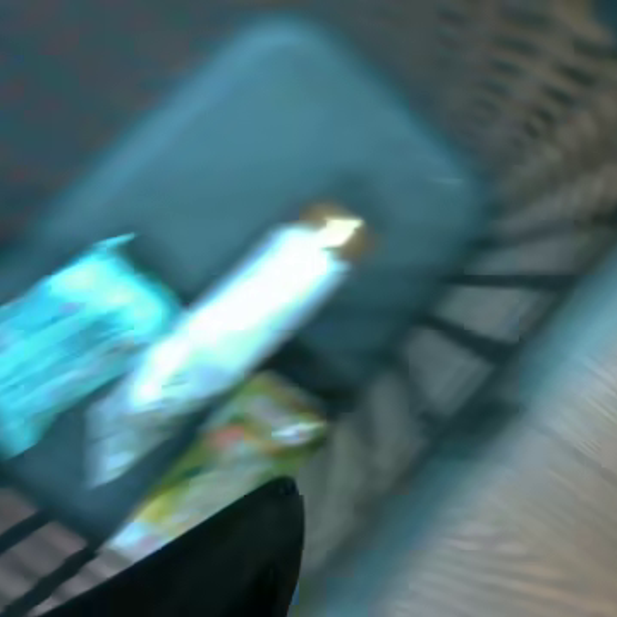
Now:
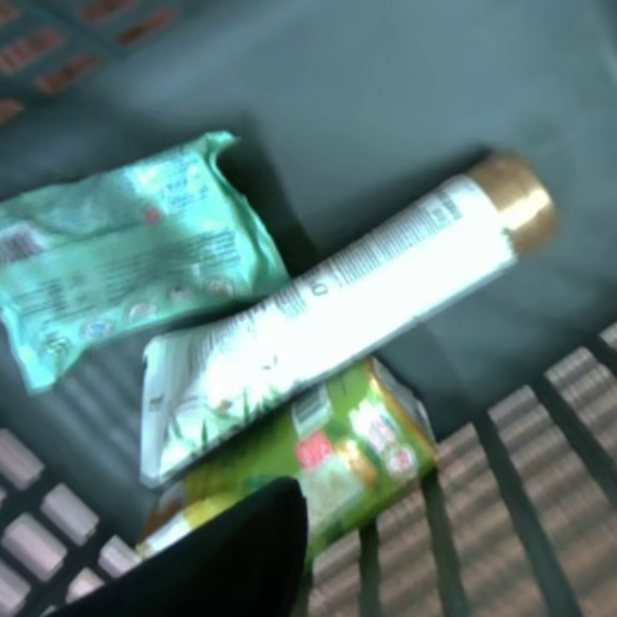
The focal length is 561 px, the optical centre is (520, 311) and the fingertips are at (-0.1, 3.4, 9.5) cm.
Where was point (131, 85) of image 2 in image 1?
[54, 220]
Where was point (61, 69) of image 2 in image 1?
[1, 219]
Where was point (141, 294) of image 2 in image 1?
[87, 357]
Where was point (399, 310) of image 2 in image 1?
[267, 326]
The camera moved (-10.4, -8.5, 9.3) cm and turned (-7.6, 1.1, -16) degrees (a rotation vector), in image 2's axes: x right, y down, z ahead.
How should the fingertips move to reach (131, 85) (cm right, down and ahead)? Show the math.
Same point in image 1: (54, 220)
Lens distortion: small
Corrected for the turn = (54, 220) rotated by (7.6, -1.1, 16) degrees = (70, 3)
Shift in y = 3 - 85 = -82 px
Pixels from centre = 3 - 311 = -308 px
Depth = (focal length * move down - pixels from centre * move ahead) / shift = (561 * (-8.5) - (-308) * 9.3) / (-82) = (-4768.5 - (-2864.4)) / (-82) = -1904.1 / (-82) = 23.2 cm
Right of the camera ~ -16.3 cm
Down from the camera ~ -9.5 cm
From the fingertips = (right, down, depth) - fingertips = (-16.3, -9.5, 23.2) - (-0.1, 3.4, 9.5) = (-16.2, -12.9, 13.7) cm
Is that point where the fingertips would close? no
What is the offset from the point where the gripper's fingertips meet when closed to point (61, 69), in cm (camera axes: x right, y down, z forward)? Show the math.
Same point in image 1: (1, 219)
Lens distortion: small
Corrected for the turn = (1, 219) rotated by (7.6, -1.1, 16) degrees = (14, -14)
Shift in y = -14 - 69 = -83 px
Pixels from centre = -14 - 311 = -325 px
Depth = (focal length * move down - pixels from centre * move ahead) / shift = (561 * (-8.5) - (-325) * 9.3) / (-83) = (-4768.5 - (-3022.5)) / (-83) = -1746 / (-83) = 21.0 cm
Right of the camera ~ -17.5 cm
Down from the camera ~ -9.2 cm
From the fingertips = (right, down, depth) - fingertips = (-17.5, -9.2, 21.0) - (-0.1, 3.4, 9.5) = (-17.4, -12.6, 11.5) cm
Is that point where the fingertips would close? no
